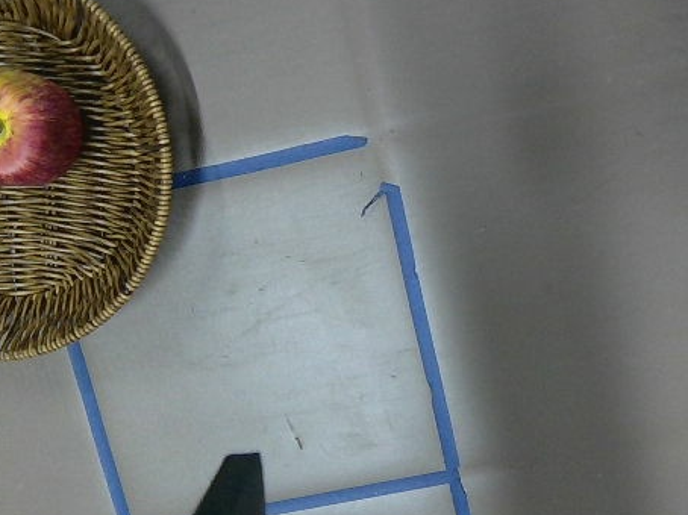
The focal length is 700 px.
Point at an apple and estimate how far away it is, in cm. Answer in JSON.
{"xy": [12, 121], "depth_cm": 39.6}
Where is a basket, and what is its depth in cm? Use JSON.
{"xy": [26, 267], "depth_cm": 46.5}
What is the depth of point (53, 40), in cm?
44.0
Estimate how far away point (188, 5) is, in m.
0.441
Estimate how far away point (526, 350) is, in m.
0.465
